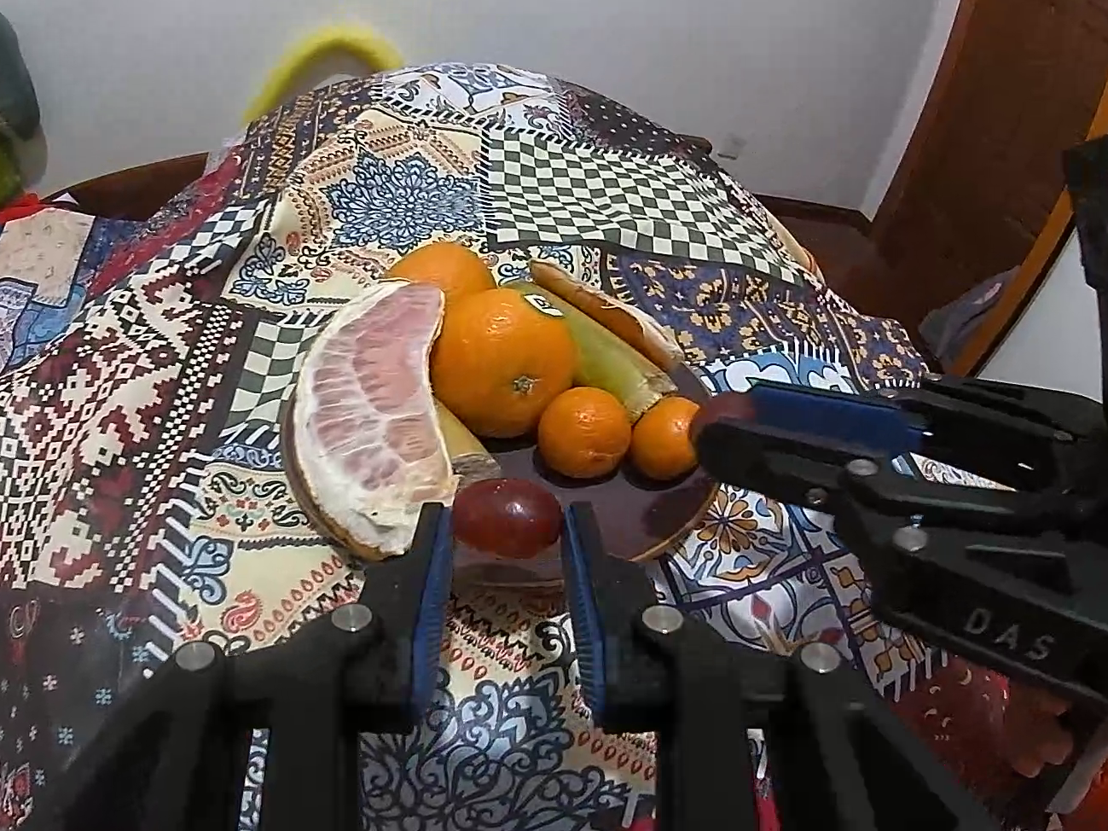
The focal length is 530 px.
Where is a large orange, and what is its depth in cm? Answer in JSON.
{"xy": [501, 357], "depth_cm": 20.0}
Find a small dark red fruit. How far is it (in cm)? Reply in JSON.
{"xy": [511, 520], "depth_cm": 11.8}
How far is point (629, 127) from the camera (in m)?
0.528
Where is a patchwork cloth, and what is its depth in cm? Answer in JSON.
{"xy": [99, 508], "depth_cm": 16.0}
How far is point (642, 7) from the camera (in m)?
1.140
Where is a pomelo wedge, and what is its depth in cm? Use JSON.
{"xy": [364, 423], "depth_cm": 16.5}
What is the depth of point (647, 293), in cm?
32.6
